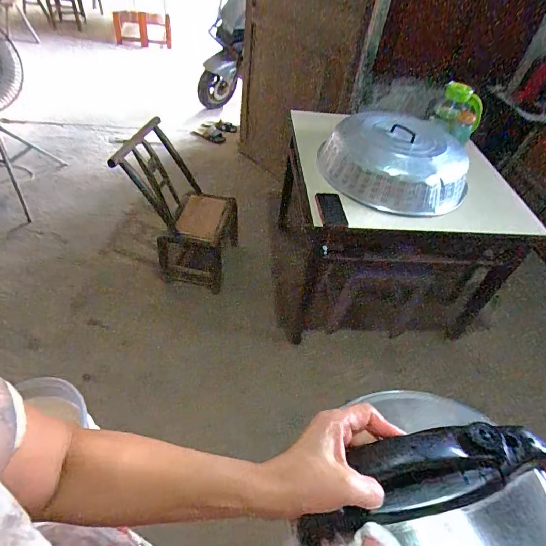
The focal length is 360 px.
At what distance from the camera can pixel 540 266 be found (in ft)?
5.385

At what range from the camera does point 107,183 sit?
2.132 meters

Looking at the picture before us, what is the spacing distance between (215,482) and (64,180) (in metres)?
2.164

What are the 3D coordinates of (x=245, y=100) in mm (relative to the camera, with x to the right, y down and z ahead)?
(-160, -997, 2107)

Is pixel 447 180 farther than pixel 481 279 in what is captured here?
No

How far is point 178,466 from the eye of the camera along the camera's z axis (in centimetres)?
32.5

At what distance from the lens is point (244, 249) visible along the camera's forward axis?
1567 mm

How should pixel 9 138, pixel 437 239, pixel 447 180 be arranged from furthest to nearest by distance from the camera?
pixel 9 138 > pixel 437 239 > pixel 447 180

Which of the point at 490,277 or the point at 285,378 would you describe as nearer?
the point at 490,277

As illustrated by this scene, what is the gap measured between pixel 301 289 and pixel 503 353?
98.8 cm

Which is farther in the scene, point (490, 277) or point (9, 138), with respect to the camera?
point (9, 138)

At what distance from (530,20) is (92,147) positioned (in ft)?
7.986

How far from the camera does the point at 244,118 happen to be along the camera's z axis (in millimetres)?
2196

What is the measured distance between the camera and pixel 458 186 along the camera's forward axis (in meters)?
1.164

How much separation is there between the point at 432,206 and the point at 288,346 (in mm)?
862

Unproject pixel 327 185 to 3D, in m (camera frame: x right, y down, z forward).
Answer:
(0.199, -0.316, 1.315)

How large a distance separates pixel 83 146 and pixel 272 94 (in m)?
1.216

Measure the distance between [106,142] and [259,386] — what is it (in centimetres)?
182.8

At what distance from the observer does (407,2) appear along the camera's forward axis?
1748 mm

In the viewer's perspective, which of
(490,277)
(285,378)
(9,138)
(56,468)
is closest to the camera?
(56,468)

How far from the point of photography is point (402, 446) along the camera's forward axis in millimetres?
343

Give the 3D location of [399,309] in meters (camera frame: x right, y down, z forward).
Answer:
(0.547, 0.157, 1.570)

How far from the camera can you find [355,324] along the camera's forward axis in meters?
1.618
